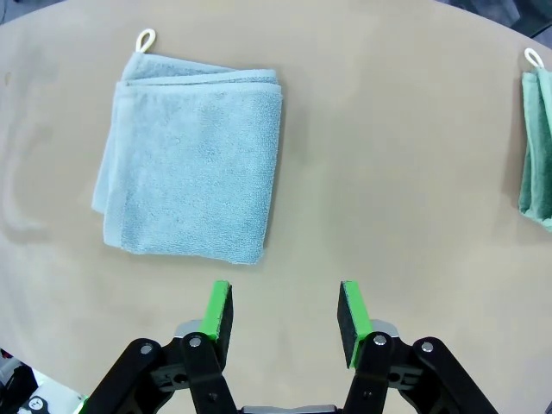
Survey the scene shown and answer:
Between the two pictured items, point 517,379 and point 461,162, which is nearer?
point 461,162

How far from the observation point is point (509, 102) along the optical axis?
0.251 metres

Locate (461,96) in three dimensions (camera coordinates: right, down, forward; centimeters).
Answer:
(18.3, -11.7, 25.8)

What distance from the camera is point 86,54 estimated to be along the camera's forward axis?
0.286m

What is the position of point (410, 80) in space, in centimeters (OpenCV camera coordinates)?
(12.7, -12.7, 26.2)

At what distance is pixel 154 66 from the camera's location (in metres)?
0.281

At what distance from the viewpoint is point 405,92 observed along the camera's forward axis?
0.867ft

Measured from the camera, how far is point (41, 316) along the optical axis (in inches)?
14.44

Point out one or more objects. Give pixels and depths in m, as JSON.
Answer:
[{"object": "grey-blue towel", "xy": [194, 165], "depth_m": 0.297}, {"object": "green towel", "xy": [536, 147], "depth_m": 0.239}]

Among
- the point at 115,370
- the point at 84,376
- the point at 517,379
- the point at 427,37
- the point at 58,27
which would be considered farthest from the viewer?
the point at 84,376

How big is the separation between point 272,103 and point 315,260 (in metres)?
0.157

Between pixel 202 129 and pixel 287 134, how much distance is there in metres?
0.083

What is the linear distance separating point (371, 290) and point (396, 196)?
0.323 feet

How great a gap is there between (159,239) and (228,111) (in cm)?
15.1

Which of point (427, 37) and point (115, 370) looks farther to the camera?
point (427, 37)

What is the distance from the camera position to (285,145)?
286 millimetres

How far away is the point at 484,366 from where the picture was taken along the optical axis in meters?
0.308

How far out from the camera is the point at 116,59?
285 millimetres
